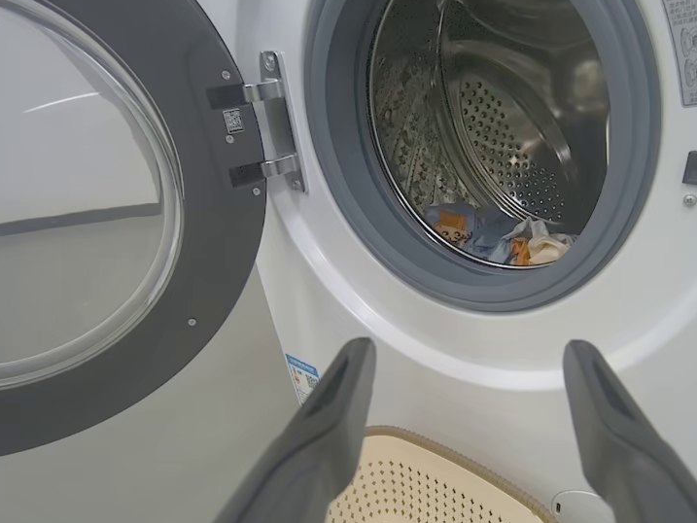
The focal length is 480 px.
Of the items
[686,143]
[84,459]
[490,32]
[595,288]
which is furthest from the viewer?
[84,459]

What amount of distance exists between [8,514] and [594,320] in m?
0.77

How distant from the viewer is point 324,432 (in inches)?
3.01

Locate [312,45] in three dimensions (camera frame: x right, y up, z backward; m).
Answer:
(-0.030, 0.191, -0.441)

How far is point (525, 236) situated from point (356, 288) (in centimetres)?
20.4

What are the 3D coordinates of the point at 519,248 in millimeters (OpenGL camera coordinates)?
(194, 15, -520)

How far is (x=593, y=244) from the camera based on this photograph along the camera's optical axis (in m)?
0.33

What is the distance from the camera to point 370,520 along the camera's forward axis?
1.810ft

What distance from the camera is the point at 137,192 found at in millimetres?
458

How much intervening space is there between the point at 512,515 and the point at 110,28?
21.23 inches

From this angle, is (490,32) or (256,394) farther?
(256,394)

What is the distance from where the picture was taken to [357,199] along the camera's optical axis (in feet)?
1.62

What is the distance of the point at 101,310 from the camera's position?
49.9 cm

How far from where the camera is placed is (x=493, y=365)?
455 millimetres

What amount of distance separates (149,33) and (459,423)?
46.0 cm

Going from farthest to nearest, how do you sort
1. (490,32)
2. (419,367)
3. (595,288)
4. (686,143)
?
(490,32) → (419,367) → (595,288) → (686,143)

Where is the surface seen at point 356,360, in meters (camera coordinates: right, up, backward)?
(0.002, -0.019, -0.093)

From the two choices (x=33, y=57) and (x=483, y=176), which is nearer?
(x=33, y=57)

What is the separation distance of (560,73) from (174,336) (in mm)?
564

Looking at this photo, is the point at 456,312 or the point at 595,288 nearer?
the point at 595,288

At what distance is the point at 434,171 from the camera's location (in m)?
0.70

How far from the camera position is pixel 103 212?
454 mm

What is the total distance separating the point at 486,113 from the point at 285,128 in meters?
0.33
